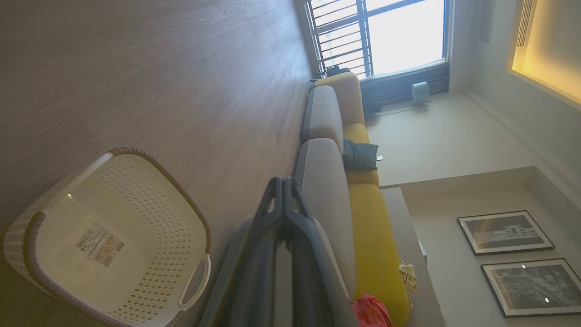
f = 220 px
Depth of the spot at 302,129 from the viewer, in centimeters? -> 204.8 centimeters.
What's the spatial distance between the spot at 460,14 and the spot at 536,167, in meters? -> roughly 2.078 meters
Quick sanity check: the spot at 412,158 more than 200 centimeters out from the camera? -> yep
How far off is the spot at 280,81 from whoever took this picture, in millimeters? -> The depth is 1722 millimeters.
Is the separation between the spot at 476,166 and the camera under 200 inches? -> yep
